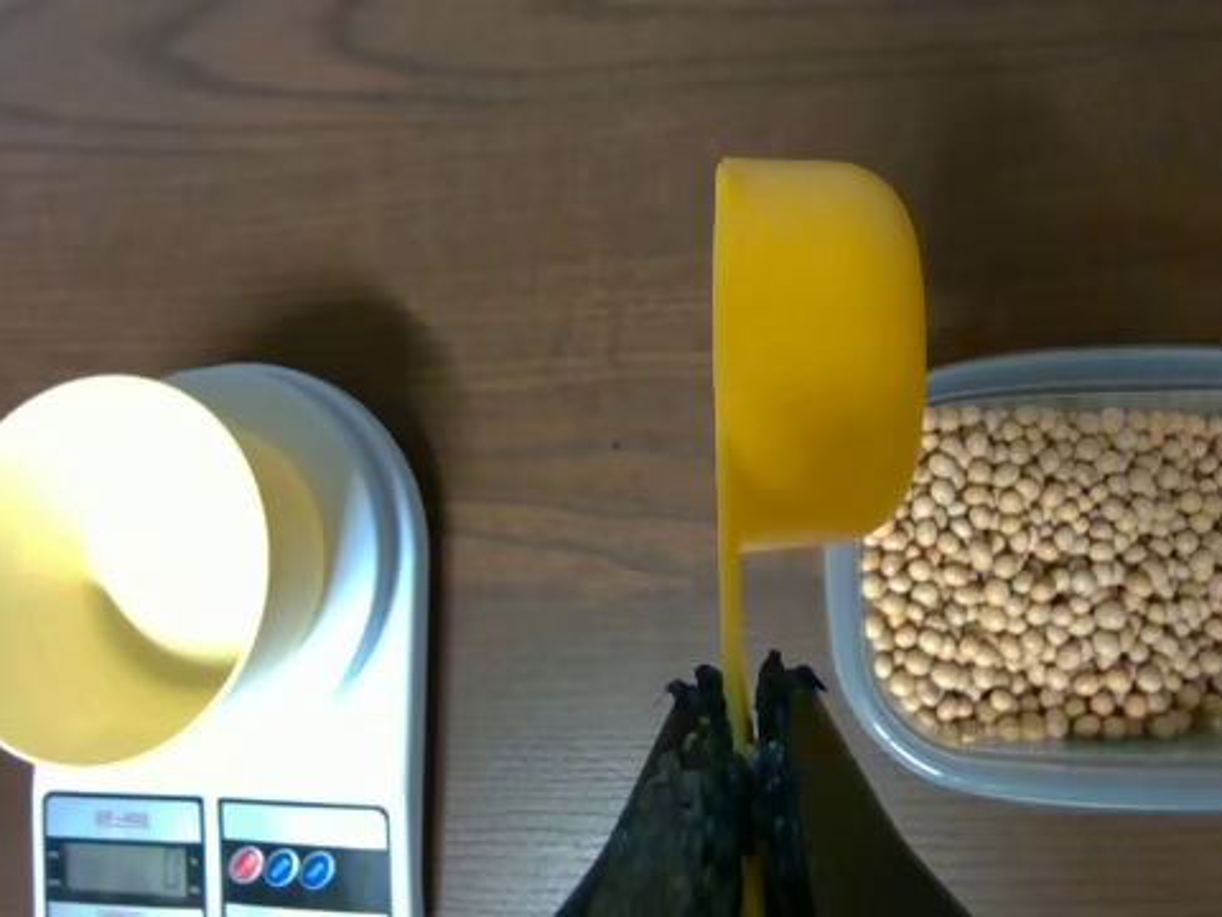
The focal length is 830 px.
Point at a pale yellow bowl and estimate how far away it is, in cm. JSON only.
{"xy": [128, 559], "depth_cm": 29.1}
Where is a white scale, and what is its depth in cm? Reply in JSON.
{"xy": [253, 824], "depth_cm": 29.6}
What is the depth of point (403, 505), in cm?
30.2
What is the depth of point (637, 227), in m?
0.325
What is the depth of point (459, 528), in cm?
32.0
